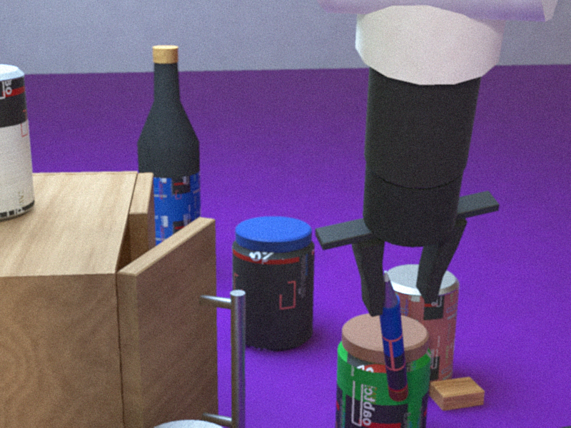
<question>What is the true 3D distance from the marker at (393, 343) to the jar at (275, 281) (mm)? Return JSON.</question>
<answer>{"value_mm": 299}</answer>
<question>dist the block at (456, 394) to point (27, 69) (mm)? Return JSON.</question>
<answer>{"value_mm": 2459}</answer>
<question>What depth would a depth sensor at the camera report for the marker at (393, 343) (mm)? Return JSON.</question>
<answer>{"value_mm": 560}</answer>
<question>i need the depth for the jar at (275, 281)
Measure in mm. Return JSON.</question>
<answer>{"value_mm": 846}</answer>
<question>how about the block at (456, 394), is it farther than 1000 millimeters from the camera
Return JSON.</question>
<answer>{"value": false}</answer>
